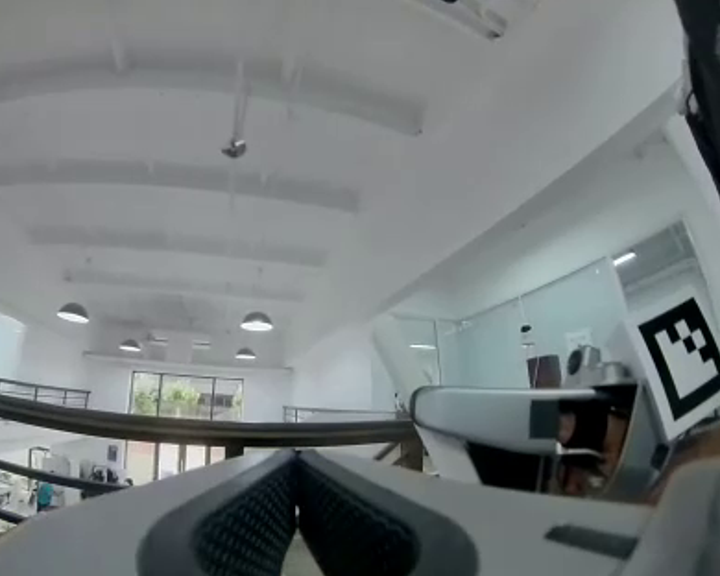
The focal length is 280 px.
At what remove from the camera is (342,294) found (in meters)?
4.56

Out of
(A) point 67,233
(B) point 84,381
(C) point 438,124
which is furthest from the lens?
(B) point 84,381

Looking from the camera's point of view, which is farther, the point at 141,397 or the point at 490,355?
the point at 141,397

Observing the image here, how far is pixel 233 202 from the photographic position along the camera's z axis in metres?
3.35

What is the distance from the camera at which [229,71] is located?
206.2 cm

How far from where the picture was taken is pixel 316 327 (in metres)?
5.50

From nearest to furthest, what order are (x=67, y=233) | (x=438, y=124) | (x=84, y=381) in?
(x=438, y=124) → (x=67, y=233) → (x=84, y=381)

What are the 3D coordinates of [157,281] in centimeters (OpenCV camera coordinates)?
(-423.8, -22.2, 490.8)

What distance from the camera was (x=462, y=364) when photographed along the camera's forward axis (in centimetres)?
468.6

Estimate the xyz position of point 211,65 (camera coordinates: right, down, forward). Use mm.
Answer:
(-1199, -2078, 1948)

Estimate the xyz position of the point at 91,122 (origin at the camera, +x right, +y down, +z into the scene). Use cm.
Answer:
(-278.7, -197.7, 195.4)

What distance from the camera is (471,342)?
15.102ft

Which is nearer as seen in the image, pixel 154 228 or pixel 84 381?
pixel 154 228

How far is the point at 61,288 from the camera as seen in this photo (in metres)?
3.86

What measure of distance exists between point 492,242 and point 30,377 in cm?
809.8

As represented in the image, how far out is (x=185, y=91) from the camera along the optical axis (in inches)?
75.88

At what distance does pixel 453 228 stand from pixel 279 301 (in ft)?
15.23

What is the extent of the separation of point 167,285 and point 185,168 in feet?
10.26

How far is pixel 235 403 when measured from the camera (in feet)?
20.39

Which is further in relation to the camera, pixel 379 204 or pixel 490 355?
pixel 490 355

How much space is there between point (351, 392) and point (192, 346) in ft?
14.22

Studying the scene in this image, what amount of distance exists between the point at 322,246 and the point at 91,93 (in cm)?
401.8

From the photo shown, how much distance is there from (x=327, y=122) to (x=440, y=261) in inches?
73.30
